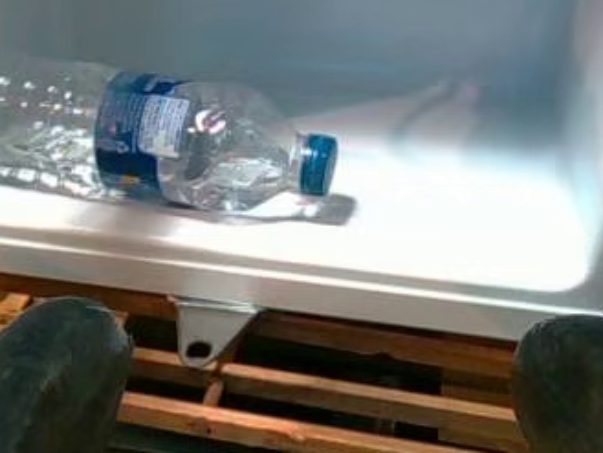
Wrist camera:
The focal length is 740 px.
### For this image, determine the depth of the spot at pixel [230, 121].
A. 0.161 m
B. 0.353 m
B

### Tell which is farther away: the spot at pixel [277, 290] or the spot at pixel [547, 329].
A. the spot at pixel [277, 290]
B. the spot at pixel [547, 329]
A

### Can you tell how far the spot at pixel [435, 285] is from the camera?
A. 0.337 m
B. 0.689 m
A

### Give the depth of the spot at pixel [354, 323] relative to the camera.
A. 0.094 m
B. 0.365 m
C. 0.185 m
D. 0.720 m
B

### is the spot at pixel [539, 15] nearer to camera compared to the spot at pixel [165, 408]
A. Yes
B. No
B

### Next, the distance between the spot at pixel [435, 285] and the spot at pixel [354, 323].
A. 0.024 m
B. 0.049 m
B

